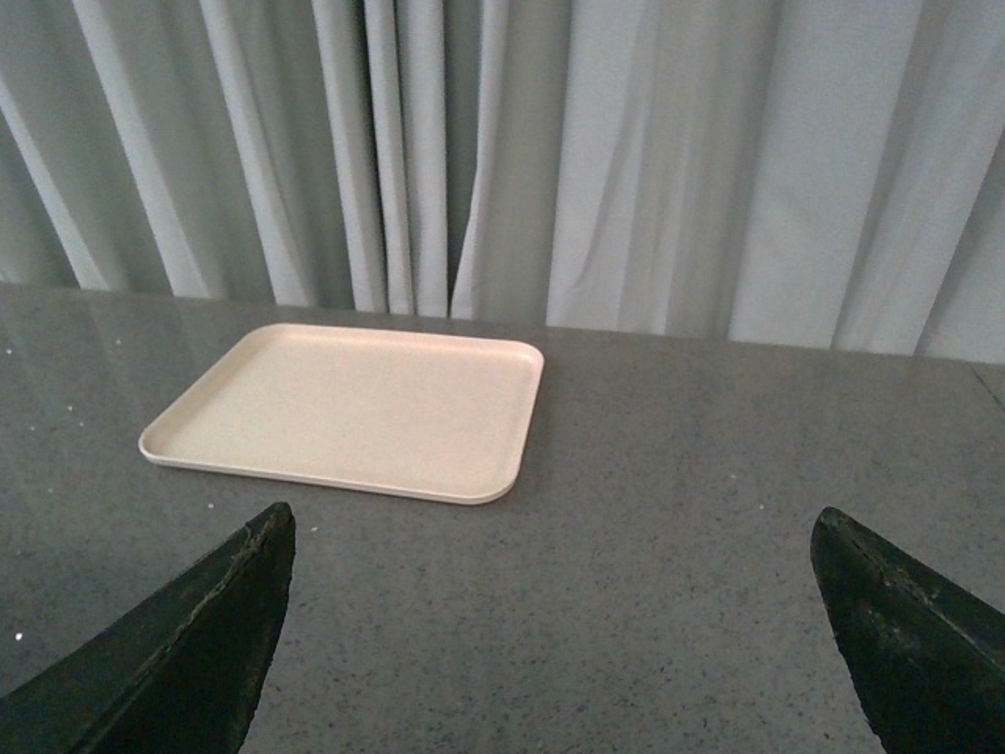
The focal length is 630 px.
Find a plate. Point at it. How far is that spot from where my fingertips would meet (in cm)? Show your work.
Where the fingertips would meet: at (552, 524), depth ≈ 10.0 cm
Plate: at (355, 407), depth ≈ 55.3 cm
Ahead = object depth - fingertip depth = 55.3 - 10.0 = 45.3 cm
Right of the fingertips ≈ -13.8 cm
Down from the fingertips ≈ -0.2 cm
Distance = sqrt(ahead^2 + right^2 + down^2) = sqrt(45.3^2 + (-13.8)^2 + (-0.2)^2) = 47.4 cm
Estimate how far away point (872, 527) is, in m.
0.430
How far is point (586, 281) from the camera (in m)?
0.638
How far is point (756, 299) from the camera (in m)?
0.616
